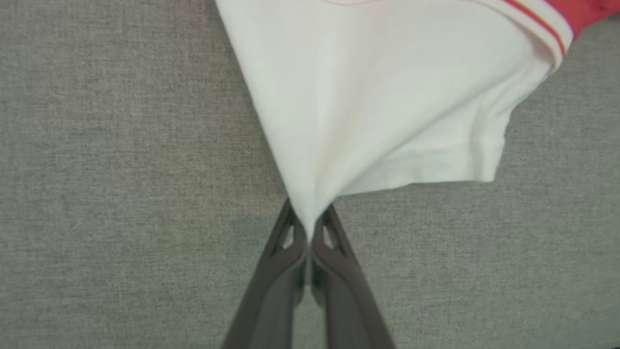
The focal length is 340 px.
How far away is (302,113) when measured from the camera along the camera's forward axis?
127 mm

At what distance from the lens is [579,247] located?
0.174m

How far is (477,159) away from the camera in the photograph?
14.6 cm

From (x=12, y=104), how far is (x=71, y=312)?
0.084 metres

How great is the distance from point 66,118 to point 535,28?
0.184 m

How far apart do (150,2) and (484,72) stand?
0.133 metres

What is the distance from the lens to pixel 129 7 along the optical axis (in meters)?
0.131

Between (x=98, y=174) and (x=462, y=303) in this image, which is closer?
(x=98, y=174)

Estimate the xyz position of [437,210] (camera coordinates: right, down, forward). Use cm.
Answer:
(5.9, 1.7, 15.6)

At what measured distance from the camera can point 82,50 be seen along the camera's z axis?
0.126m

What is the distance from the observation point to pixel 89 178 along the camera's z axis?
12.6cm

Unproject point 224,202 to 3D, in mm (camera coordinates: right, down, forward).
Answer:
(-35, 12, 136)

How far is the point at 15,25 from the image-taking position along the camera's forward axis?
122 millimetres

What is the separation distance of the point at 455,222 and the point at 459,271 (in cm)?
2.4

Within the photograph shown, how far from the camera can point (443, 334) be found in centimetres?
16.1

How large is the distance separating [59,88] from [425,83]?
13.9cm

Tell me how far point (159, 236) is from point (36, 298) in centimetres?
5.3

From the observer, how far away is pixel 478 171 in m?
0.148

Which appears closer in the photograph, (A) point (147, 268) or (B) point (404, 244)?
(A) point (147, 268)

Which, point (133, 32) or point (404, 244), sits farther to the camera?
point (404, 244)

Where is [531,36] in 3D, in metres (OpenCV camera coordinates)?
(0.087, -0.054, 0.134)
